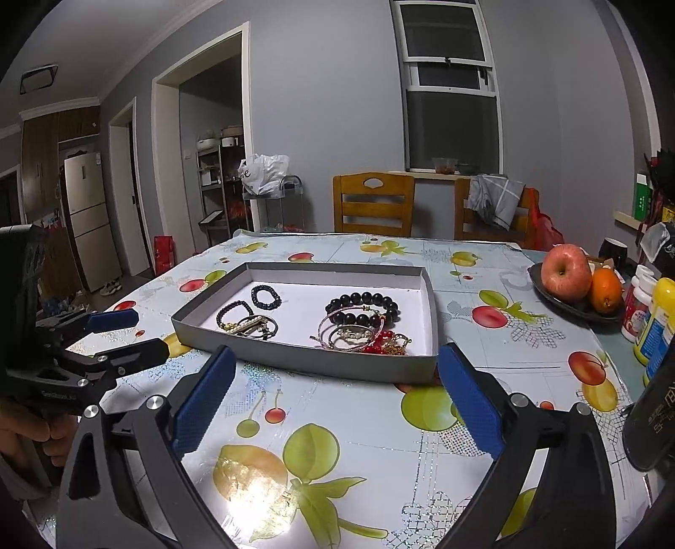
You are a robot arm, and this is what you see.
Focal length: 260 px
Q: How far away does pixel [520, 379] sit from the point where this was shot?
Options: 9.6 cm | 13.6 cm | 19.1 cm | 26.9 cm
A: 19.1 cm
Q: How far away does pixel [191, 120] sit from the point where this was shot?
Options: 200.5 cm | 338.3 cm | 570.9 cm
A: 200.5 cm
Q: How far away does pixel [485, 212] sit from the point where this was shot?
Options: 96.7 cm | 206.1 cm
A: 96.7 cm
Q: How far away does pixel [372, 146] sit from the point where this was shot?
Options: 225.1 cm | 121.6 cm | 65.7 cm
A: 121.6 cm
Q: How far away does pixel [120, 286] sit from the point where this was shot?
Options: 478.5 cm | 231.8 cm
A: 231.8 cm
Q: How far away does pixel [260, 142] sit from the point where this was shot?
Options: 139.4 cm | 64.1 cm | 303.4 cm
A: 139.4 cm
